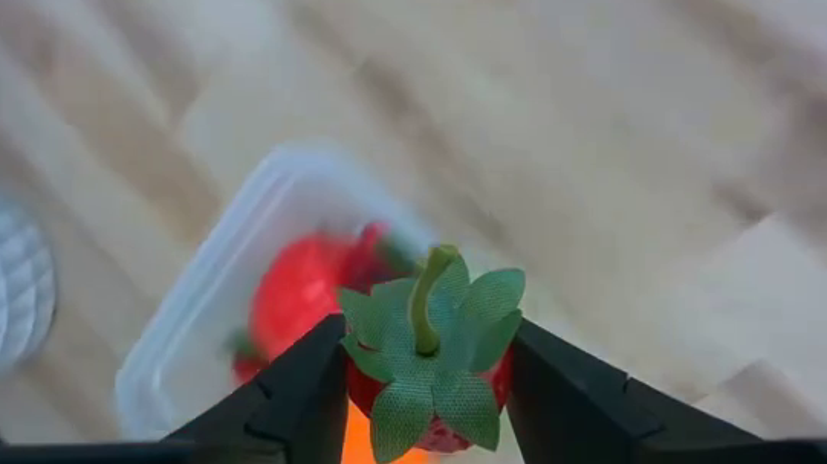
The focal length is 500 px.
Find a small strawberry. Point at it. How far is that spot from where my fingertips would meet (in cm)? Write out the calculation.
Where the fingertips would meet: at (437, 335), depth ≈ 10.9 cm
Small strawberry: at (433, 322), depth ≈ 9.0 cm
Forward = object depth - fingertip depth = 9.0 - 10.9 = -1.9 cm
Right of the fingertips ≈ -0.3 cm
Down from the fingertips ≈ -0.6 cm
Distance = √(forward² + right² + down²) = √((-1.9)² + (-0.3)² + (-0.6)²) = 2.0 cm
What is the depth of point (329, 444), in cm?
8.0
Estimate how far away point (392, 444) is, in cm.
8.6
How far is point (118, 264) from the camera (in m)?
0.31
